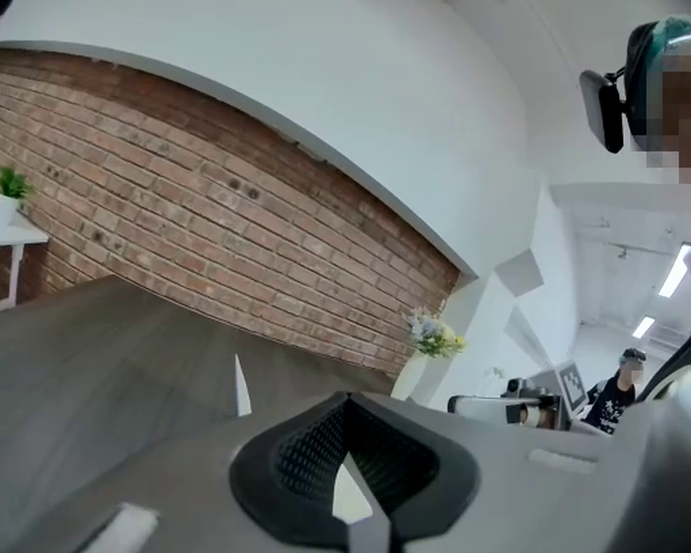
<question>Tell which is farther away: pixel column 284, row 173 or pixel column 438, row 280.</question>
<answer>Pixel column 438, row 280 is the farther one.</answer>
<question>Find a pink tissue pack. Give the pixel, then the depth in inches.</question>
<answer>This image doesn't seem to have a pink tissue pack in it.</answer>
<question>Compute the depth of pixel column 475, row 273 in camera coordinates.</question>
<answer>About 36.7 inches from the camera.</answer>
